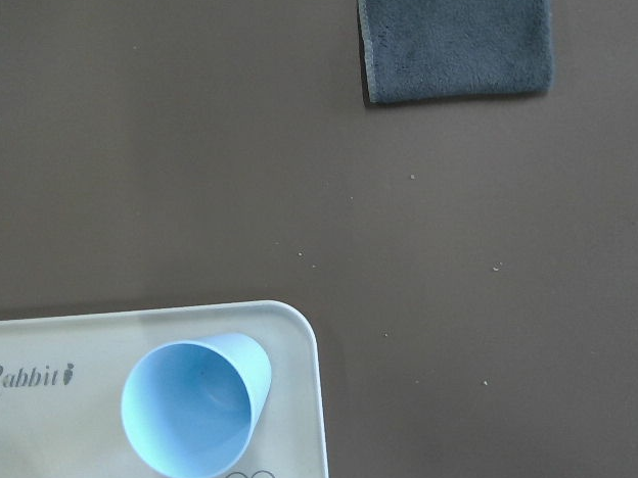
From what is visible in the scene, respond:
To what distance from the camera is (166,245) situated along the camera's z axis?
13.89 inches

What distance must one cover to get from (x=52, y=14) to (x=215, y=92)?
0.493 feet

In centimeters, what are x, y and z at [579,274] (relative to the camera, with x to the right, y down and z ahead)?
(17.2, 2.3, 31.1)

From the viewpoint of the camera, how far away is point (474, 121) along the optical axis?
0.322 meters

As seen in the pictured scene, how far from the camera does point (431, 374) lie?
0.323 m

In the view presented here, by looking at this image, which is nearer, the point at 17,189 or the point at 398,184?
the point at 398,184

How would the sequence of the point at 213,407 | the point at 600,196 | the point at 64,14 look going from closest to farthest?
1. the point at 600,196
2. the point at 213,407
3. the point at 64,14

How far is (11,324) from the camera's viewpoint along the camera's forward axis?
0.365m

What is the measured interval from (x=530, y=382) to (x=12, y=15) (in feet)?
1.562

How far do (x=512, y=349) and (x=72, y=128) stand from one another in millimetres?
362

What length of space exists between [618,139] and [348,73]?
7.32 inches

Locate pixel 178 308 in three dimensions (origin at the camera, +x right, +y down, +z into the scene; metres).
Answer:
(-0.102, 0.051, 0.344)

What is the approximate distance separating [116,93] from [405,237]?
24.4 cm

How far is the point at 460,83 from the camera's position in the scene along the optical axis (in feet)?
1.027

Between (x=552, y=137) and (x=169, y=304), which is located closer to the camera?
(x=552, y=137)

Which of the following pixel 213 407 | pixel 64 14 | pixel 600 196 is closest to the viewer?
pixel 600 196

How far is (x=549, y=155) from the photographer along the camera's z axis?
0.315 metres

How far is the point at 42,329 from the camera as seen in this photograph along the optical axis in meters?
0.363

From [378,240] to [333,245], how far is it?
0.105 ft

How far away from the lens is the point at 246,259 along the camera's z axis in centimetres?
34.4

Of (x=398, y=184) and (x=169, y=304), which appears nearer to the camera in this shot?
(x=398, y=184)

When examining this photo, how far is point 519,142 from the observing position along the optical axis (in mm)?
318

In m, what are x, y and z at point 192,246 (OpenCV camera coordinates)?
(-0.093, 0.006, 0.350)
